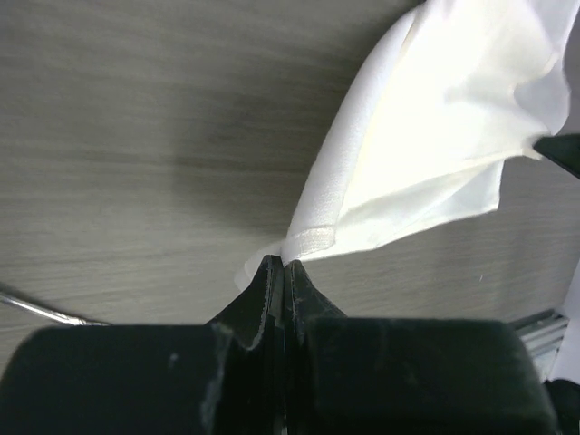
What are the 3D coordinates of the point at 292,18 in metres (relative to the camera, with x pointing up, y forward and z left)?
(0.144, 0.253, -0.001)

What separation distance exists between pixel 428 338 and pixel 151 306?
0.257m

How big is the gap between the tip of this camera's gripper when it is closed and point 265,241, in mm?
145

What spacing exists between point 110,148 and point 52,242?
0.067 m

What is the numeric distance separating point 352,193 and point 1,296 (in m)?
0.255

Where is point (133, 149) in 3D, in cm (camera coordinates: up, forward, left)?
(4.4, 22.3, 9.9)

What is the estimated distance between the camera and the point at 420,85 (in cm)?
31.2

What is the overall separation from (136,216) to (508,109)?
1.270ft

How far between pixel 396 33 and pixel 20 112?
0.861 feet

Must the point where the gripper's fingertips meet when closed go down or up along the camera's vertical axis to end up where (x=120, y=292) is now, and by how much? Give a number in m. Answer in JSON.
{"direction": "down", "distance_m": 0.032}

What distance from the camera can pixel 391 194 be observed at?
337mm

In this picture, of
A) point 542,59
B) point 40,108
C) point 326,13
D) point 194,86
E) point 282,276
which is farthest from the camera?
point 542,59

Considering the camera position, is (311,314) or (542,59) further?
(542,59)

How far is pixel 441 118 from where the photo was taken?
1.112 feet

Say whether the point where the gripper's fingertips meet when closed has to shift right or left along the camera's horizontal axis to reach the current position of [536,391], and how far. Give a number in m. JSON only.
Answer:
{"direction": "right", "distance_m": 0.025}

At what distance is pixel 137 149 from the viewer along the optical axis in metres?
0.223

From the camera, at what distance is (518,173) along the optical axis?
1.570 ft

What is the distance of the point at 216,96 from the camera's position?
0.240 meters

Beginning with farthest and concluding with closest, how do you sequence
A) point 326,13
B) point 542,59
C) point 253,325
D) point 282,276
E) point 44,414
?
point 542,59 > point 326,13 > point 282,276 > point 253,325 > point 44,414

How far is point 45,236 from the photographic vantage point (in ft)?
0.689

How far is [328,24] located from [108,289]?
0.249m

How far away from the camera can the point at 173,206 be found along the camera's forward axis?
0.246 m

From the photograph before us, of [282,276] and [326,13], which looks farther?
[326,13]

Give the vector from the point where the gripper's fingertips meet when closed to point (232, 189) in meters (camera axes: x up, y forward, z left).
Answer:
(0.040, 0.116, 0.040)

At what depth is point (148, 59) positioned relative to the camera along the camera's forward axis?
0.698ft

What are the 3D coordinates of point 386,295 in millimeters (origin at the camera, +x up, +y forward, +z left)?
(-86, 399, -107)

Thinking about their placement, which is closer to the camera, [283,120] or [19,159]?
[19,159]
